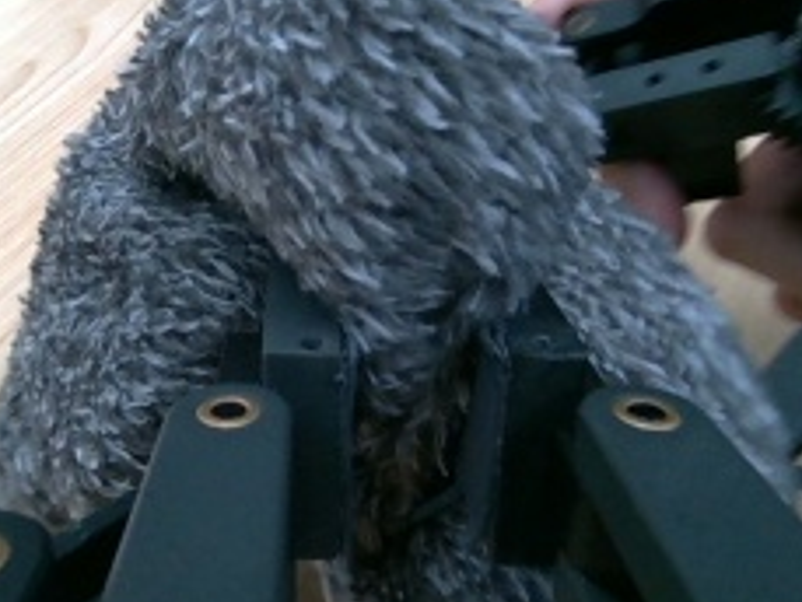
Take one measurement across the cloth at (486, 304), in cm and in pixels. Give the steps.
Real span ≈ 11.8 cm
Edges: (83, 132), (782, 431)
Span in the image = √((782 - 83)² + (431 - 132)²) = 760 px
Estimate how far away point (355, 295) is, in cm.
8.7
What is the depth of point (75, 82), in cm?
32.0
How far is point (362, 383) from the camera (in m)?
0.091
